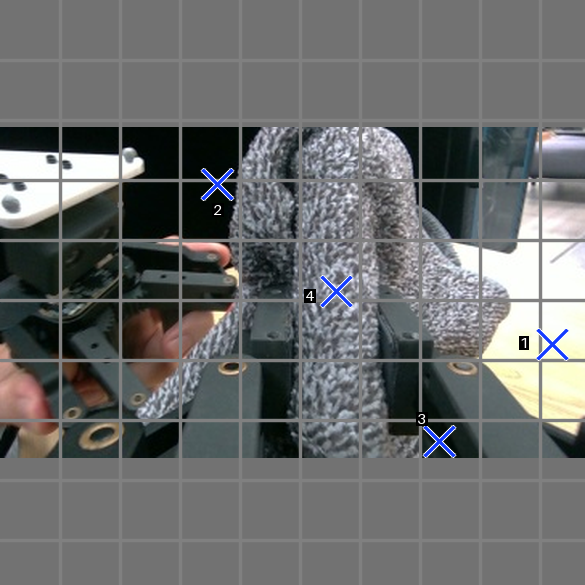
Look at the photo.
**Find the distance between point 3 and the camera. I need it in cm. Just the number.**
6.7

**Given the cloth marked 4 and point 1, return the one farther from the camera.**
point 1

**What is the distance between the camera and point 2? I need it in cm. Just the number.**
103.3

